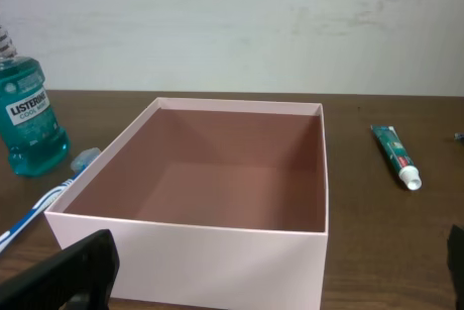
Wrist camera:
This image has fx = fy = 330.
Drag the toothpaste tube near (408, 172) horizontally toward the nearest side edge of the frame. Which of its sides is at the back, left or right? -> left
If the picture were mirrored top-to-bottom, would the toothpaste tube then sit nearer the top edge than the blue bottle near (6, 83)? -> yes
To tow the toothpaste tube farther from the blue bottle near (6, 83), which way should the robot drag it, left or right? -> right
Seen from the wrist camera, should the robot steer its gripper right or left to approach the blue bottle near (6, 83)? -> left
